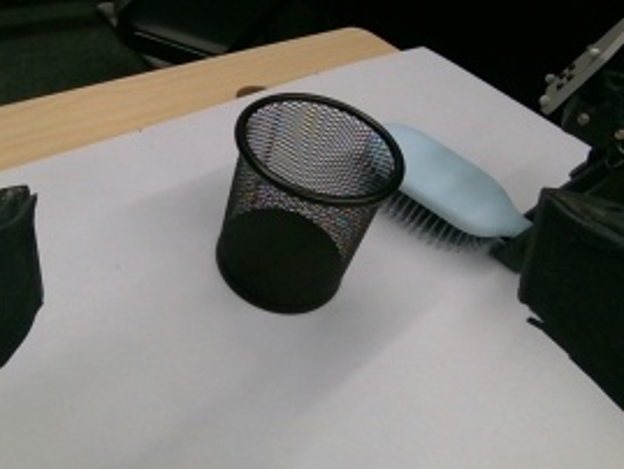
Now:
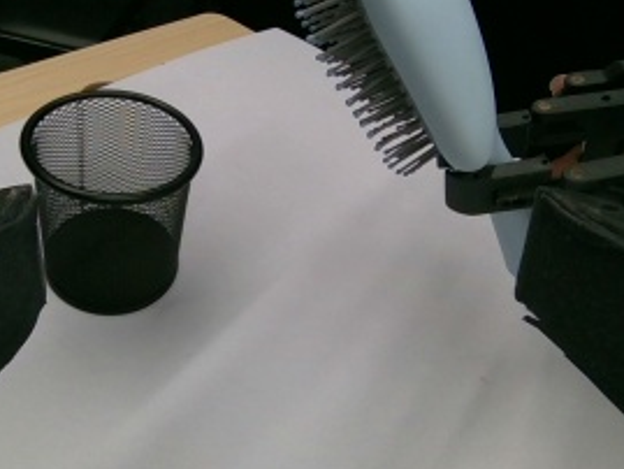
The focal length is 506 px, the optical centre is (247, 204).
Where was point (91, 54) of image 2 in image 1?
[240, 59]
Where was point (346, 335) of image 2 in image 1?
[515, 372]
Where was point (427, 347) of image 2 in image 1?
[604, 400]
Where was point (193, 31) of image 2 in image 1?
[339, 44]
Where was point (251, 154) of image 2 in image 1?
hidden
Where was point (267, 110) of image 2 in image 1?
[420, 129]
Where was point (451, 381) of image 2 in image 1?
out of view
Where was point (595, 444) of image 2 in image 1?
out of view
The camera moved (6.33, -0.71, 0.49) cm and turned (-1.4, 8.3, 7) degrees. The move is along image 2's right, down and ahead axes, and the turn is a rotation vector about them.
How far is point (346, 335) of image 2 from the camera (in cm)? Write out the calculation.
Same point in image 1: (515, 372)
Lens distortion: small
With the camera's turn undone = (515, 372) rotated by (1.4, -8.3, -7) degrees = (442, 321)
Disparity in x = 442 - 346 = 96 px
Pixels from centre = 442 - 247 = 195 px
Depth = (focal length · move right - pixels from centre · move ahead) / disparity = (506 · 6.33 - 195 · 0.49) / 96 = (3202.98 - 95.55) / 96 = 3107.43 / 96 = 32.4 cm
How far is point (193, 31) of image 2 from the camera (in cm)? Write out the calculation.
Same point in image 1: (339, 44)
Lens distortion: small
With the camera's turn undone = (339, 44) rotated by (1.4, -8.3, -7) degrees = (245, 27)
Disparity in x = 245 - 193 = 52 px
Pixels from centre = 245 - 247 = -2 px
Depth = (focal length · move right - pixels from centre · move ahead) / disparity = (506 · 6.33 - (-2) · 0.49) / 52 = (3202.98 - (-0.98)) / 52 = 3203.96 / 52 = 61.6 cm
